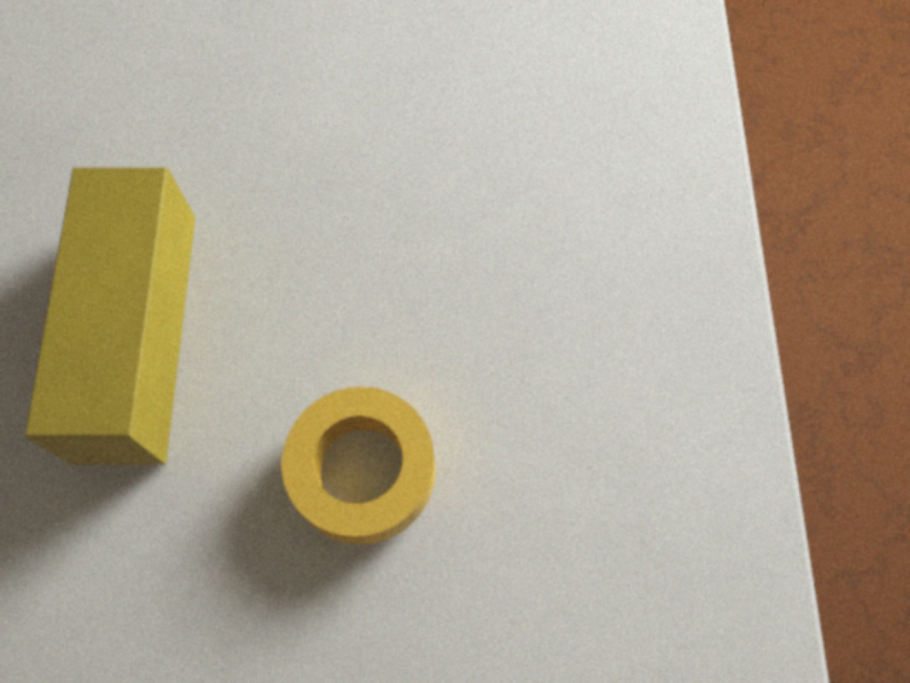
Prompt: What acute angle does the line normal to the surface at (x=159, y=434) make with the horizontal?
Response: 0°

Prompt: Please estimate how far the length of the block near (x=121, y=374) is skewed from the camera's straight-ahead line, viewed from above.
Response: 1°

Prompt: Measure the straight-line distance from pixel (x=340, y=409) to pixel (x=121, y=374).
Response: 76 mm

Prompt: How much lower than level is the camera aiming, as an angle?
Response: 69°

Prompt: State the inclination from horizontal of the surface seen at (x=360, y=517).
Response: 0°

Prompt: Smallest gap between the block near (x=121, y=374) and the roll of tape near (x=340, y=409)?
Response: 47 mm

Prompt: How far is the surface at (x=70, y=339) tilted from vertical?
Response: 90°

